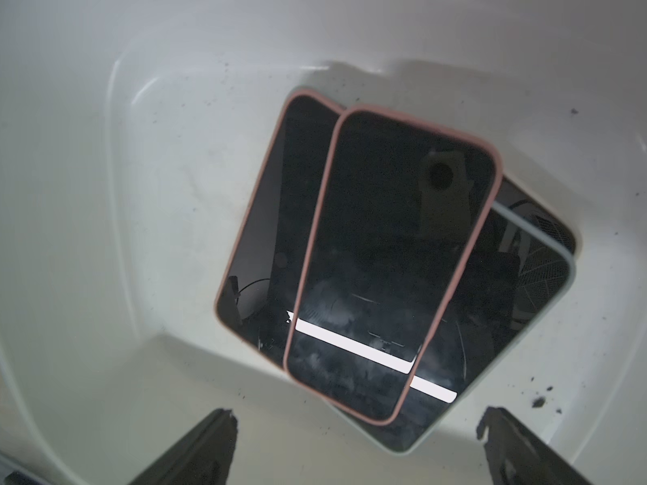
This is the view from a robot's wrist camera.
the depth at the phone at pixel <411, 182>? Answer: 12.6 cm
how much up/down does the arm need to go, in the tool frame, to face the phone at pixel <411, 182> straight on Answer: 5.9 cm up
Do you need to move left to be aligned with the phone at pixel <411, 182>? Answer: no
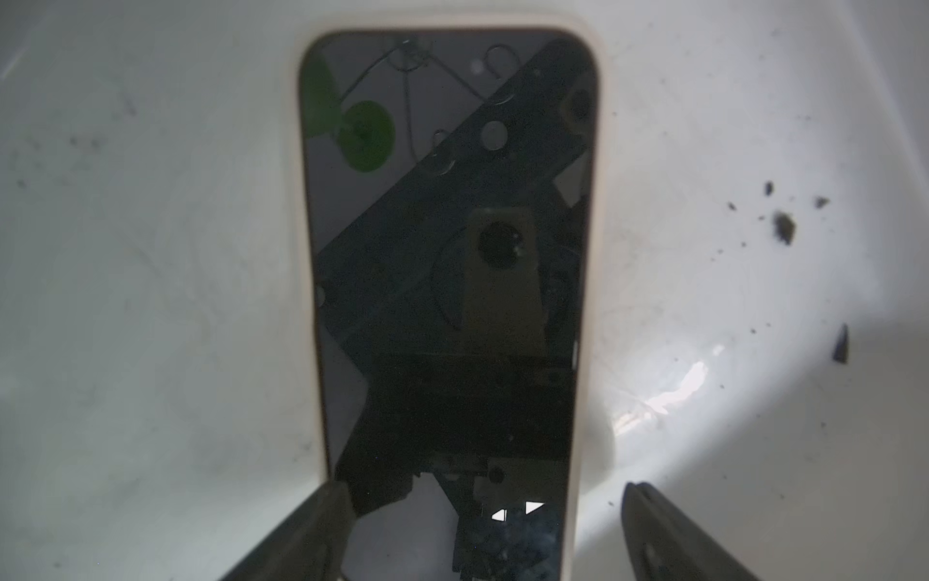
the depth at the phone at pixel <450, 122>? Answer: 8.1 cm
how much up/down does the arm need to go, in the tool frame, to face the phone straight on Answer: 8.9 cm up
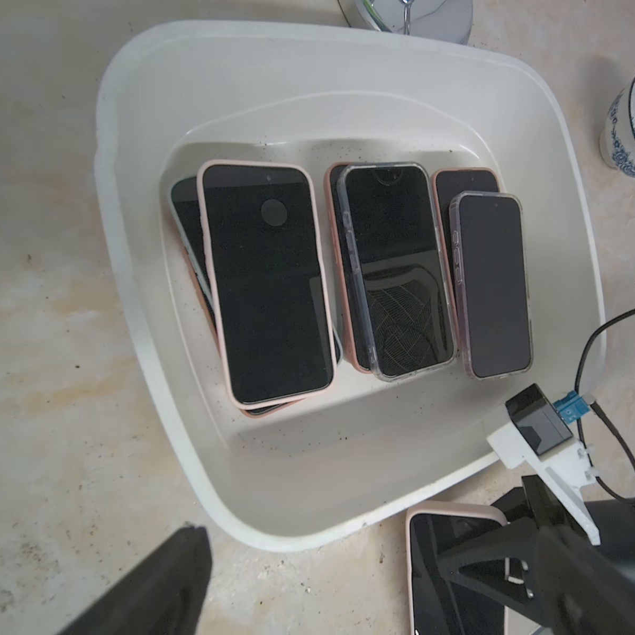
the depth at the pink-cased phone at pixel <217, 162>? Answer: 22.9 cm
how much up/down does the arm need to go, in the tool frame, to face the pink-edged phone at pixel <446, 607> straight on Answer: 22.9 cm down
